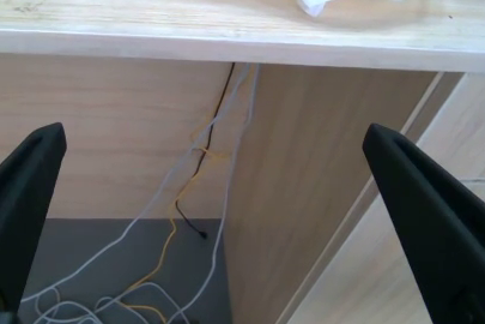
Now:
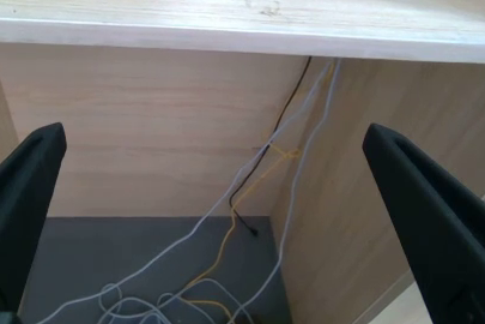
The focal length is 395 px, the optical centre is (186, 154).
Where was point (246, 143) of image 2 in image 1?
[182, 145]
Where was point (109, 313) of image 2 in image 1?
[44, 317]
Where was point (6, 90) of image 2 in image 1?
out of view
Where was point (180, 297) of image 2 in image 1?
[119, 301]
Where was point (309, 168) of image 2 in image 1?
[244, 171]
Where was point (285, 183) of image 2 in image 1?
[229, 186]
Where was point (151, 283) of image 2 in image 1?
[91, 286]
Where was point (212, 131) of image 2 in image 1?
[146, 132]
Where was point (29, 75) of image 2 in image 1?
out of view
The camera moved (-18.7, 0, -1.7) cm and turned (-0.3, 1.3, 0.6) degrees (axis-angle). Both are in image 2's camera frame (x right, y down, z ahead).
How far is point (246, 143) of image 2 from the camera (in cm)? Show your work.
Same point in image 1: (182, 145)
Lens distortion: small
Without the rotation = (182, 145) rotated by (0.3, -1.3, -0.6) degrees = (173, 143)
Disparity in x = 173 - 246 = -73 px
Pixels from centre = 173 - 186 = -13 px
Depth = (focal length · move right - pixels from centre · move ahead) / disparity = (395 · (-18.7) - (-13) · (-1.7)) / (-73) = (-7386.5 - 22.1) / (-73) = -7408.6 / (-73) = 101.5 cm
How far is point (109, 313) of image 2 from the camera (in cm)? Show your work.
Same point in image 1: (44, 317)
Lens distortion: small
Without the rotation = (44, 317) rotated by (0.3, -1.3, -0.6) degrees = (36, 317)
Disparity in x = 36 - 109 = -73 px
Pixels from centre = 36 - 186 = -150 px
Depth = (focal length · move right - pixels from centre · move ahead) / disparity = (395 · (-18.7) - (-150) · (-1.7)) / (-73) = (-7386.5 - 255) / (-73) = -7641.5 / (-73) = 104.7 cm
